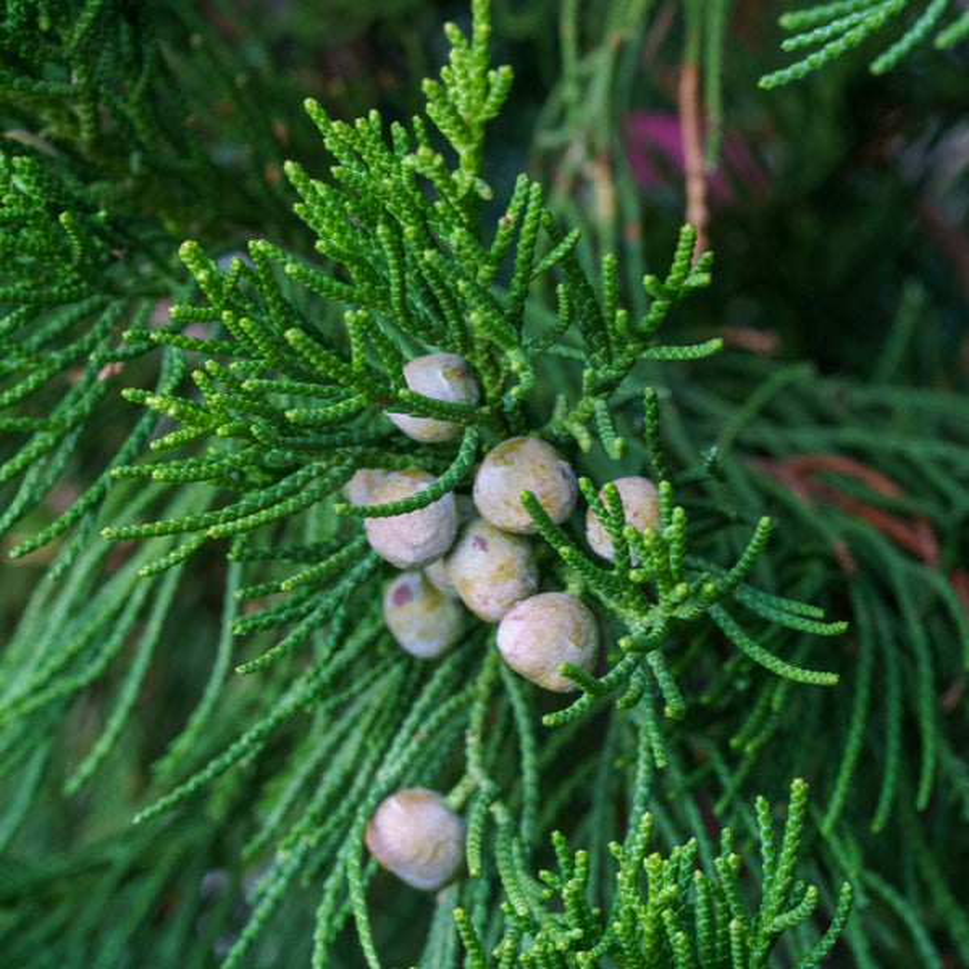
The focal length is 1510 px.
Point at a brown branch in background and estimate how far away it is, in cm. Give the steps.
Position in the image: (693, 154)
Edges: (687, 62), (700, 255)
Span in pixels = √((700 − 687)² + (255 − 62)²) = 193 px
Actual span ≈ 2.3 cm
Distance = focal length × actual span ÷ span in pixels = 1510 × 2.3 ÷ 193 = 18.0 cm
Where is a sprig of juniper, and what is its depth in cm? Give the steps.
Position in the image: (667, 595)
Edges: (522, 501), (832, 685)
Span in pixels = √((832 − 522)² + (685 − 501)²) = 360 px
Actual span ≈ 2.7 cm
Distance = focal length × actual span ÷ span in pixels = 1510 × 2.7 ÷ 360 = 11.3 cm
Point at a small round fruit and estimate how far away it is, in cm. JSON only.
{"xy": [417, 838], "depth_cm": 12.3}
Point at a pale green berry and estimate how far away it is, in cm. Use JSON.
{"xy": [548, 638], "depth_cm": 11.3}
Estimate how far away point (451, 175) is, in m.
0.112
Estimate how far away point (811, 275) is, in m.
0.220
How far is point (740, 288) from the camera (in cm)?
22.2
